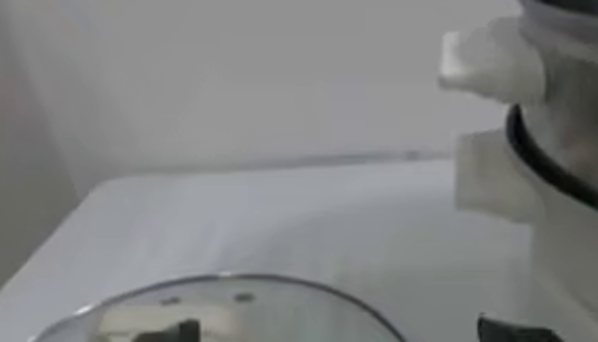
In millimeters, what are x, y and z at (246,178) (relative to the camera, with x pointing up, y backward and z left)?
(-7, -708, 54)

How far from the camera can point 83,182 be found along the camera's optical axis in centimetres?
76.7

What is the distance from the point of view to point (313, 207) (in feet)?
2.073

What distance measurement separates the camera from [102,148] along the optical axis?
74.8cm

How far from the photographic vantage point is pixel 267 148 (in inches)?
28.57

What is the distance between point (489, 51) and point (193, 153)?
1.541 ft

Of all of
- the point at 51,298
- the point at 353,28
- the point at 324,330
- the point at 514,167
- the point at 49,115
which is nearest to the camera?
the point at 514,167

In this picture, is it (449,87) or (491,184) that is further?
(491,184)

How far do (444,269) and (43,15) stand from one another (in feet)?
1.535

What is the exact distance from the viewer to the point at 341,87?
68.9 cm

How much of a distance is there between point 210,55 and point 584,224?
1.577 feet

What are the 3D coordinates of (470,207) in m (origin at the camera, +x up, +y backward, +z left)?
(-0.018, -0.333, -0.082)

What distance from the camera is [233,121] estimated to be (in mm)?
718

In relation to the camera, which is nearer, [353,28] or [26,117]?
[353,28]

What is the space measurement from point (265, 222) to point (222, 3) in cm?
21.8

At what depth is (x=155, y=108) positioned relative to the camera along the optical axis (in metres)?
0.723

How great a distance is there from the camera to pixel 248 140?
28.54 inches

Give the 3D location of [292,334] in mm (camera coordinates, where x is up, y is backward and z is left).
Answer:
(-108, -459, 4)

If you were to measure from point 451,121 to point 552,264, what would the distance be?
37.7 cm

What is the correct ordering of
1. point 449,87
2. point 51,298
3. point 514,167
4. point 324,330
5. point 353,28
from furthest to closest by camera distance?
point 353,28
point 51,298
point 324,330
point 514,167
point 449,87

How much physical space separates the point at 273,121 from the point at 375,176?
119 millimetres

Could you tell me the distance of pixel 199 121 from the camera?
0.722m
